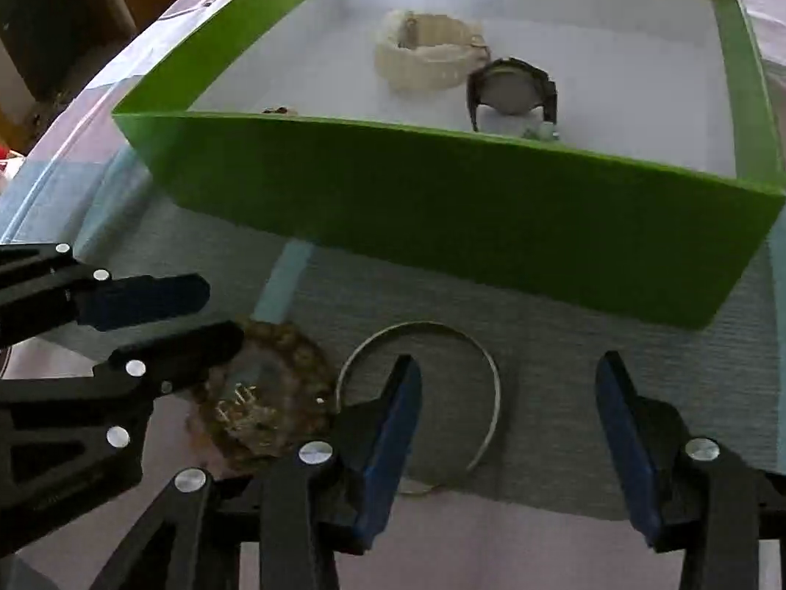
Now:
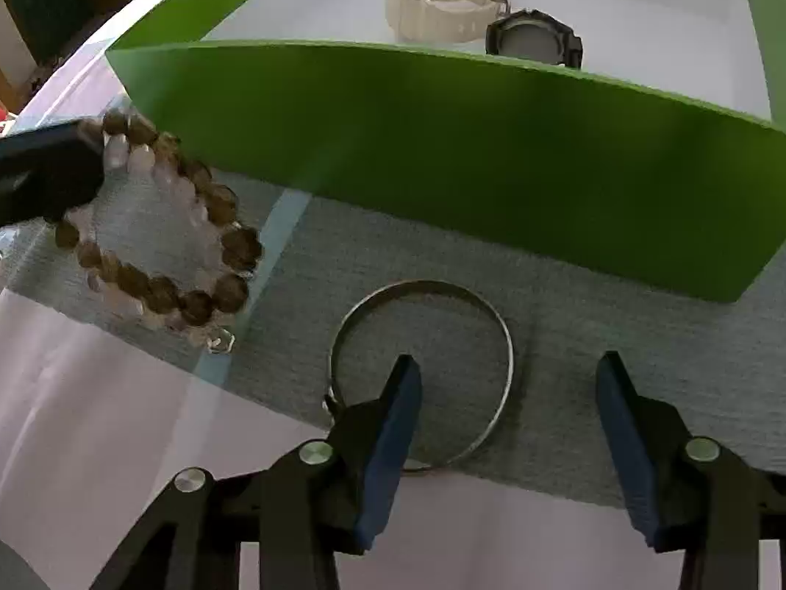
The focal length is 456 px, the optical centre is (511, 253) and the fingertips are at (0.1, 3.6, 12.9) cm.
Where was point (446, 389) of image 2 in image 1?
[441, 419]
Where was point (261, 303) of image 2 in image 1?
[273, 348]
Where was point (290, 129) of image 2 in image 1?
[291, 190]
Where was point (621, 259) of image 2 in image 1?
[597, 295]
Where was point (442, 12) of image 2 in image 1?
[426, 63]
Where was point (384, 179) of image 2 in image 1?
[378, 233]
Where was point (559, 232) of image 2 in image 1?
[538, 274]
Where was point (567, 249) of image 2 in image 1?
[547, 287]
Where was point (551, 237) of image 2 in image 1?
[532, 277]
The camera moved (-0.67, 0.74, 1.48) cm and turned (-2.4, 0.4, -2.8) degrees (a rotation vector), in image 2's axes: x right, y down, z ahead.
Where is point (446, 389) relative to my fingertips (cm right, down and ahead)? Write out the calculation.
Match in image 1: (441, 419)
Lens distortion: too large to triangulate
Estimated depth ≈ 13.0 cm
Right of the camera = (x - centre x) · depth / focal length = (446 - 511) · 13.0 / 456 = -1.9 cm
Down from the camera = (y - centre y) · depth / focal length = (389 - 253) · 13.0 / 456 = 3.9 cm
Offset = (right, down, depth) - fingertips = (-1.9, 3.9, 13.0) - (0.1, 3.6, 12.9) = (-2.0, 0.3, 0.1) cm
Between the fingers? maybe
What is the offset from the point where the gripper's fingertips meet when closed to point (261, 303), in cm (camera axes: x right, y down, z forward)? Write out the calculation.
Match in image 1: (273, 348)
Lens distortion: too large to triangulate
Estimated depth ≈ 14.5 cm
Right of the camera ≈ -9.0 cm
Down from the camera ≈ 1.8 cm
Offset = (right, down, depth) - fingertips = (-9.0, 1.8, 14.5) - (0.1, 3.6, 12.9) = (-9.1, -1.8, 1.6) cm
Between the fingers? no
